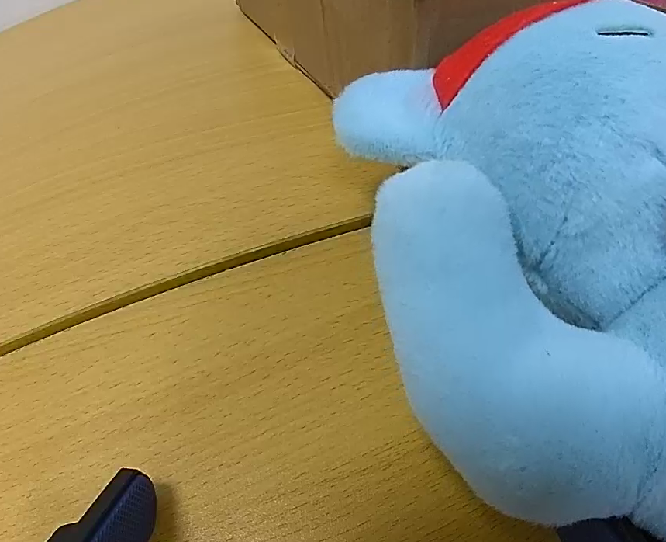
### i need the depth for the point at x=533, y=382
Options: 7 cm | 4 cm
7 cm

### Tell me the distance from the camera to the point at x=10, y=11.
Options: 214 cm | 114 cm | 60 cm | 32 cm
60 cm

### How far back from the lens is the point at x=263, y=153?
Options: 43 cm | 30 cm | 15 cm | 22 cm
22 cm

